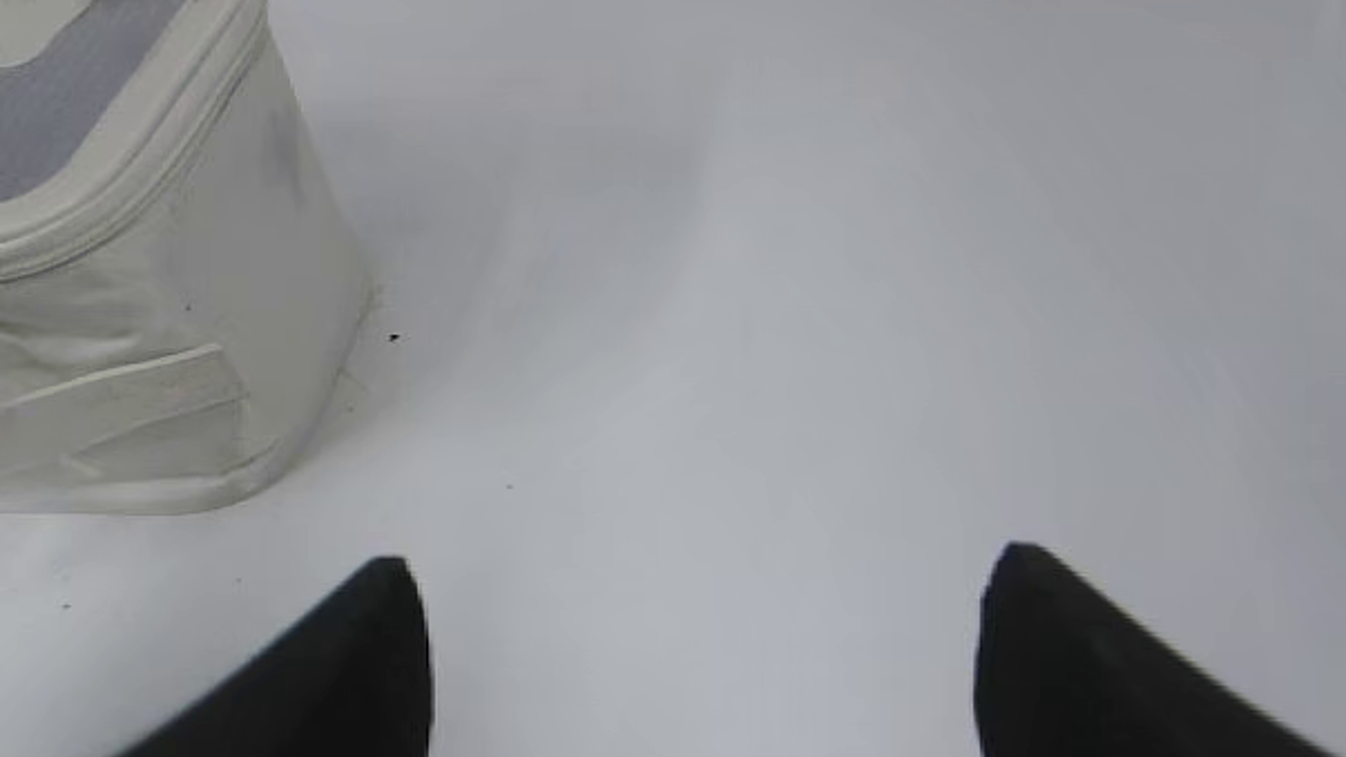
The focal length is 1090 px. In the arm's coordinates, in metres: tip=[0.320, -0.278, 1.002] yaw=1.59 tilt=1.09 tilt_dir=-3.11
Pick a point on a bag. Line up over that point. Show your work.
Bag: at (137, 295)
Spot straight below the gripper: below the picture
Error right in the picture ≈ -0.166 m
Error up in the picture ≈ 0.173 m
Picture right, in the arm's axes = (cos(yaw), sin(yaw)) = (cos(1.59), sin(1.59)) = (-0.019, 1.000)
Picture up, in the arm's axes = (-sin(yaw), cos(yaw)) = (-1.000, -0.019)
Move = error right · picture right + error up · picture up = -0.166 · (-0.019, 1.000) + 0.173 · (-1.000, -0.019) = (-0.170, -0.169) m
New position = tip + move = (0.320, -0.278) + (-0.170, -0.169) = (0.150, -0.447) m
Distance to move = √((-0.170)² + (-0.169)²) = 0.240 m
Lined up before the move (within 0.02 m)? 0.240 ≥ 0.02, so no
